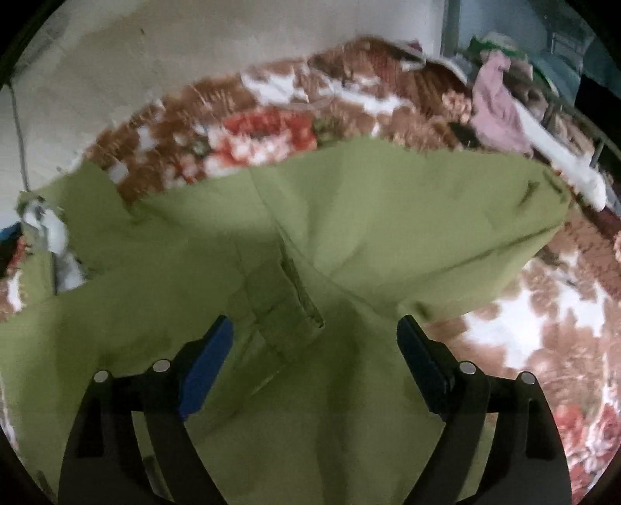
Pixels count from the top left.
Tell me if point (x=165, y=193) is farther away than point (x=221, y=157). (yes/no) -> no
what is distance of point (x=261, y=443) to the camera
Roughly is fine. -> ~124 millimetres
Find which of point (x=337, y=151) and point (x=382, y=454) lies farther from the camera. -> point (x=337, y=151)
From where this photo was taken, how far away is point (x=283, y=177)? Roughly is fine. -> ~281 millimetres
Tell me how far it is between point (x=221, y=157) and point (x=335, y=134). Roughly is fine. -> ~185 millimetres
